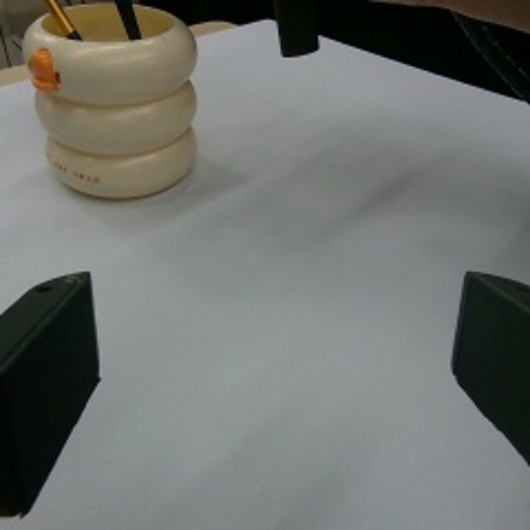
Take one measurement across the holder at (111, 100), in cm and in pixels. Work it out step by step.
Actual size ≈ 9.5 cm
Edge pixels: (36, 99), (195, 99)
Size in pixels = 195 − 36 = 159 px
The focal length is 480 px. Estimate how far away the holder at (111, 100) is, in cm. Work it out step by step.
Depth = focal length × actual size ÷ size in pixels = 480 × 9.5 ÷ 159 = 28.7 cm
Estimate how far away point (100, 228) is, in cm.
29.4
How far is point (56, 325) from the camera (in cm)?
7.9
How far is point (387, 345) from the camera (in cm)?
23.9
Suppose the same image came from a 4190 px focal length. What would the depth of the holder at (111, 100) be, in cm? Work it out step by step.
Depth = focal length × actual size ÷ size in pixels = 4190 × 9.5 ÷ 159 = 250.3 cm
